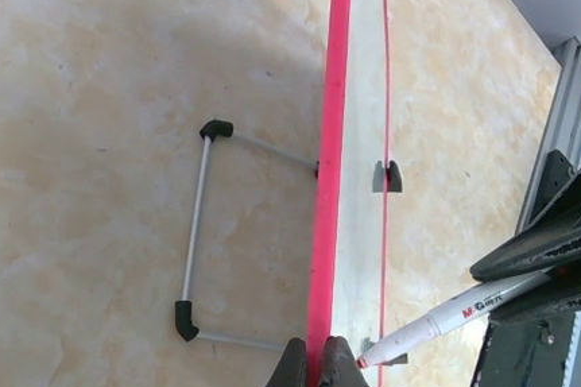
1. Ignoring left-right and up-down, how far ahead of the fingers along the gripper's axis is the white marker @ 492,293, in mm? Leave out the unit.
42
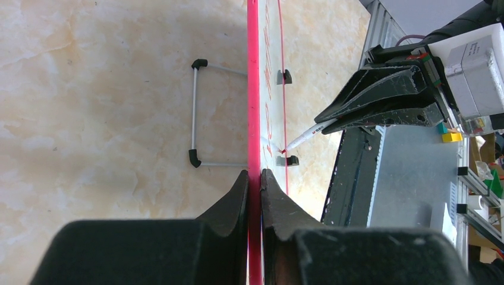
2. Ignoring left-right and up-down, how far ahead of the fingers along the gripper's axis is the marker @ 319,127, in mm? Leave out the unit.
130
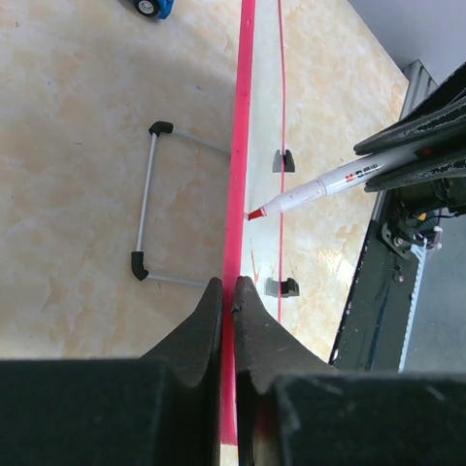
3. Ignoring left-right and up-down, how far ahead of the fingers along the gripper's axis is the marker @ 356,172, in mm? Leave out the unit.
54
